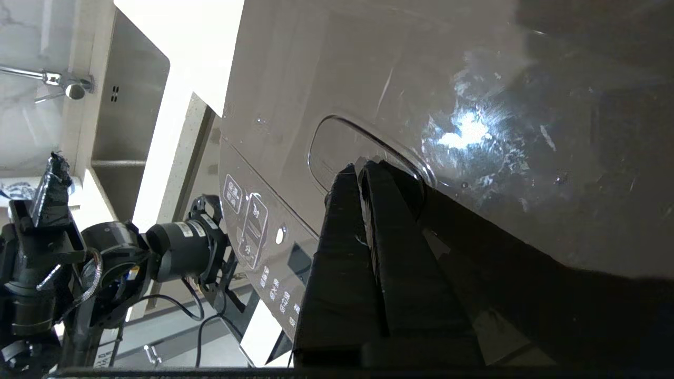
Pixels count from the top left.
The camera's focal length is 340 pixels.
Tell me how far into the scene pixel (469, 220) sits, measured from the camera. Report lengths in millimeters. 110
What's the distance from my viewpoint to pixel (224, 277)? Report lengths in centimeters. 53.6
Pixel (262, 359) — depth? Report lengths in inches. 17.9
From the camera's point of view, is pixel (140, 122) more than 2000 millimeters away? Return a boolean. False
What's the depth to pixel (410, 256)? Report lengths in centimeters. 8.7
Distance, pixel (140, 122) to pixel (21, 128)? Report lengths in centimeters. 30.8
